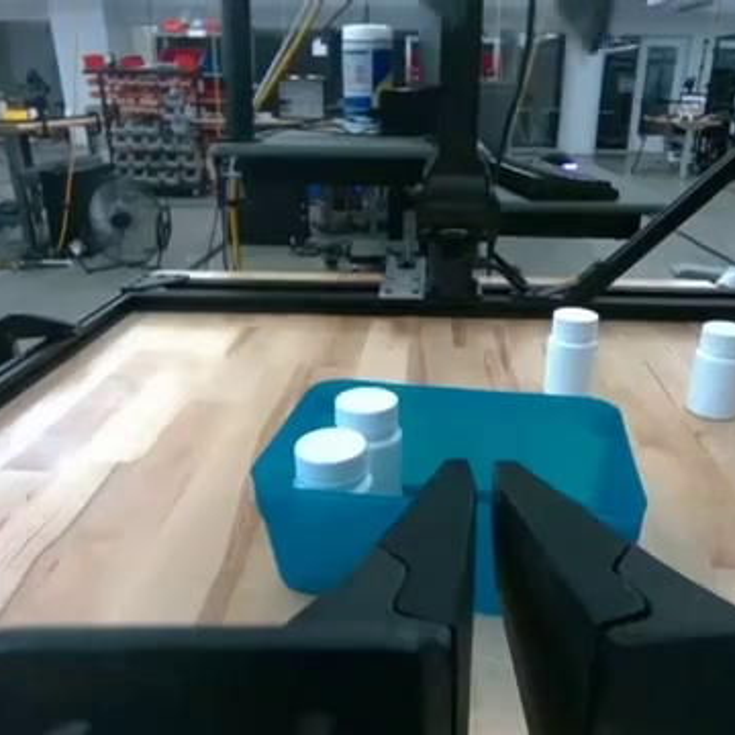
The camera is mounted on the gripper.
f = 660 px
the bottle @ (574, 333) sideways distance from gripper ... Right: 110 millimeters.
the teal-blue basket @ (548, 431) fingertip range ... 314 millimeters.
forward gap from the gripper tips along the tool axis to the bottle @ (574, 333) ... 417 millimeters.
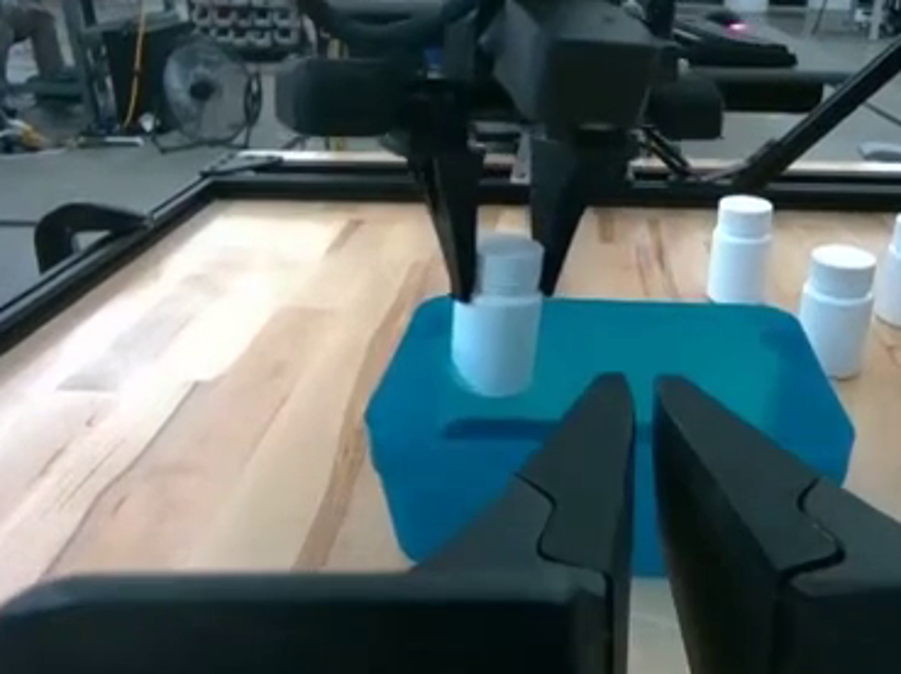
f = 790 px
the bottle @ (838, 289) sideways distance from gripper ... Right: 142 millimeters.
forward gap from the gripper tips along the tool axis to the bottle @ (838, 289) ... 327 millimeters.
